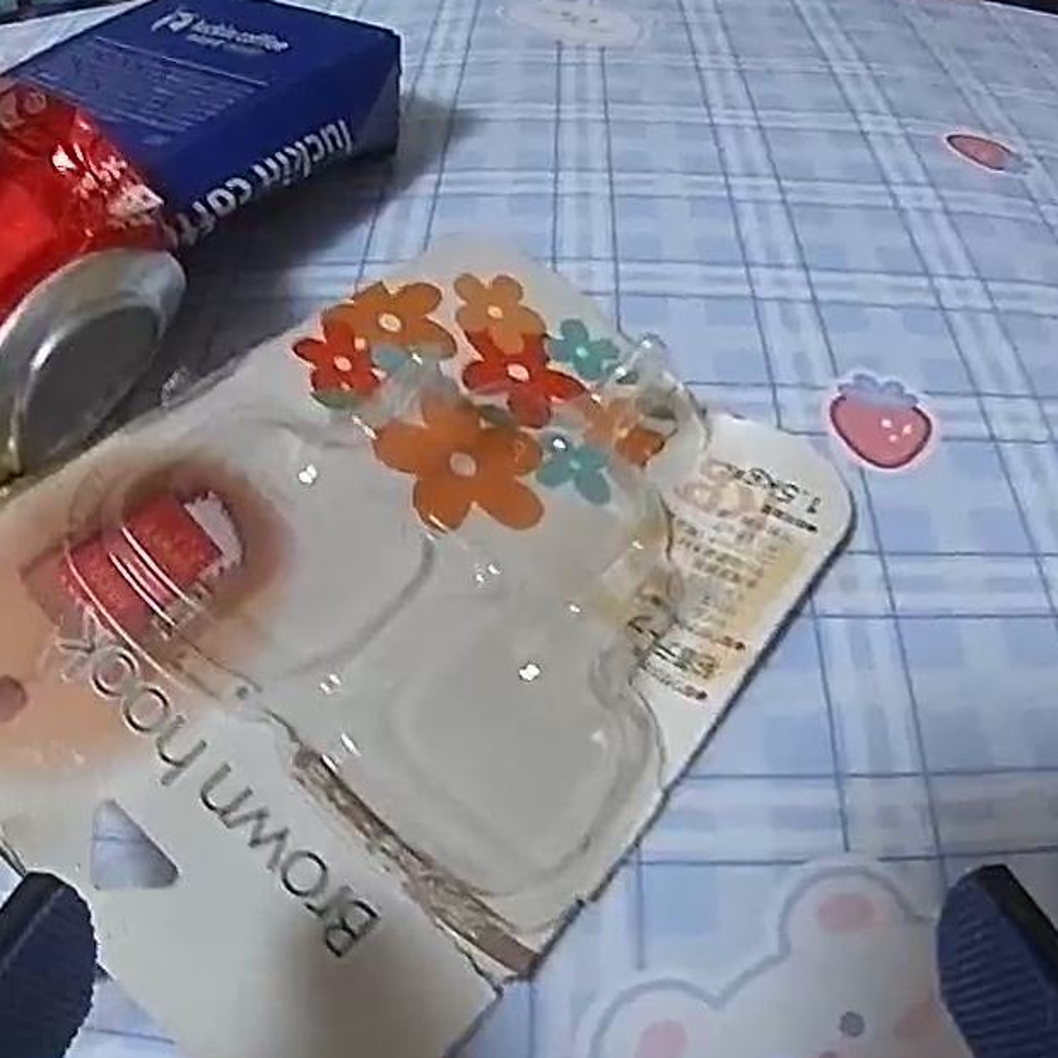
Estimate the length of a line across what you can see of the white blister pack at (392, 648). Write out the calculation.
True span ≈ 10.9 cm
Edges: (151, 420), (617, 862)
Apparent span = √((617 - 151)² + (862 - 420)²) = 642 px
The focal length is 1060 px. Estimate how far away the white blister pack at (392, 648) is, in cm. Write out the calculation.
Distance from the camera = focal length × true span / apparent span = 1060 × 10.9 / 642 = 18.0 cm
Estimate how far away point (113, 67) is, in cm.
28.5
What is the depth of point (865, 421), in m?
0.230
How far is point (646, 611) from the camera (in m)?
0.195
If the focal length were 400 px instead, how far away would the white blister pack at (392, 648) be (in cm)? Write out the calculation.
Distance from the camera = focal length × true span / apparent span = 400 × 10.9 / 642 = 6.8 cm
